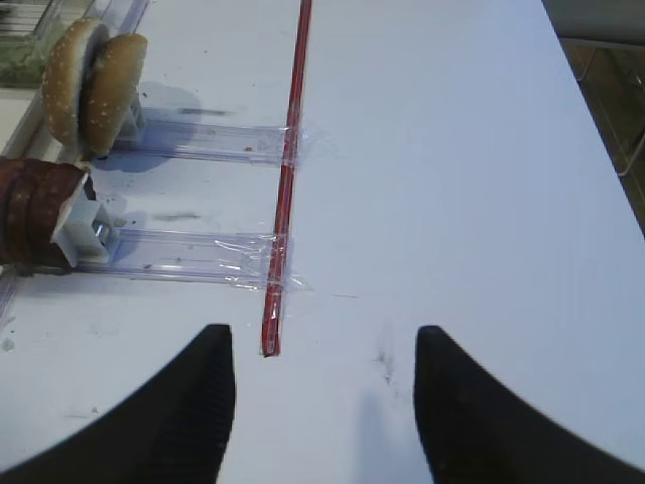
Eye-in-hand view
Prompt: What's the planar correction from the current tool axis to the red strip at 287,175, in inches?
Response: left 1.1, then down 1.1

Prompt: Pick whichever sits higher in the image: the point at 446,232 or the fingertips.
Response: the point at 446,232

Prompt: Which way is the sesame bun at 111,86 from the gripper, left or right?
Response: left

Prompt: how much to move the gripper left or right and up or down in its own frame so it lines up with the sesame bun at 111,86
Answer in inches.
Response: left 5.3, then up 1.6

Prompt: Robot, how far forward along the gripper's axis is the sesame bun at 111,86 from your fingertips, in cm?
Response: 22.7

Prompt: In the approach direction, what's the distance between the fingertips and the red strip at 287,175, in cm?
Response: 26.9

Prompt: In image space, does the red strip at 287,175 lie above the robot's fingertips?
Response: yes

